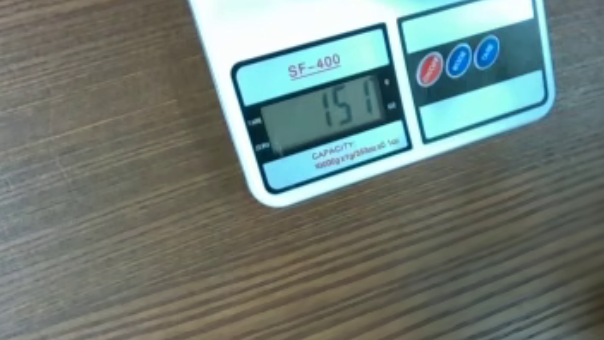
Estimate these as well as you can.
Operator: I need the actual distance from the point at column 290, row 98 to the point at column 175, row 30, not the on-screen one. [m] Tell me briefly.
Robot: It comes to 0.057 meters.
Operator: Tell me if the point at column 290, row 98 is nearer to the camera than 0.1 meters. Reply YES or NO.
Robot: NO.
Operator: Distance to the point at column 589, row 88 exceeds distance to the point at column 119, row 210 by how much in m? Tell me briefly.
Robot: Estimated 0.041 meters.
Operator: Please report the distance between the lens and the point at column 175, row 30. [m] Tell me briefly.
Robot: The camera is 0.240 meters from the point at column 175, row 30.
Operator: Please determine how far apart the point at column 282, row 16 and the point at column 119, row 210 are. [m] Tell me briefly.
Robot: Straight line: 0.104 meters.
